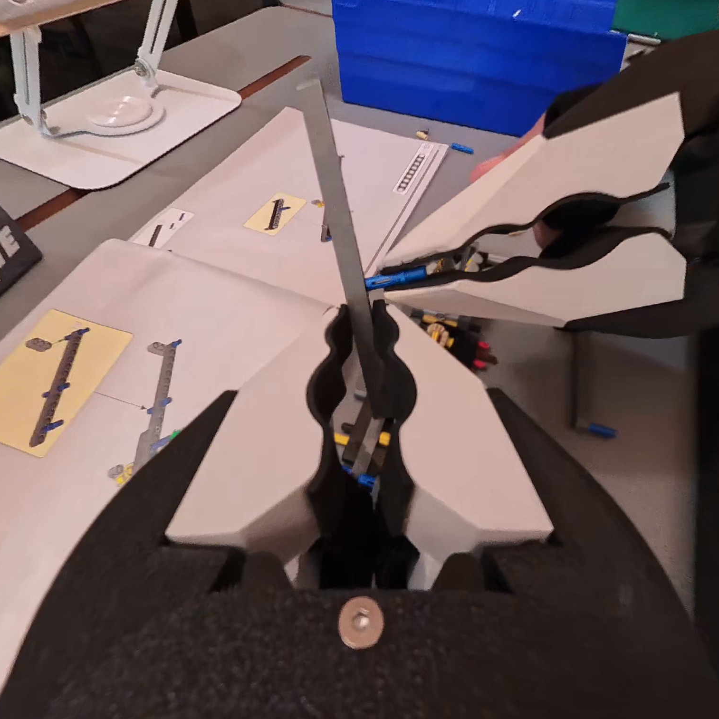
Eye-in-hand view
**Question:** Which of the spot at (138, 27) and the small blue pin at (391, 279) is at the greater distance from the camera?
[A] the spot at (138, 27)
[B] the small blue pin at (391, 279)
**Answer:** A

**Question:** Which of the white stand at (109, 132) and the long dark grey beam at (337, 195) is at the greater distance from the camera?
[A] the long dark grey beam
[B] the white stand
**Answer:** B

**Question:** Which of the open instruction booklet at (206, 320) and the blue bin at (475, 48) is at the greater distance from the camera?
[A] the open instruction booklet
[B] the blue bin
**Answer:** B

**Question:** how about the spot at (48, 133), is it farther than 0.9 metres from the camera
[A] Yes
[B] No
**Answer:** B

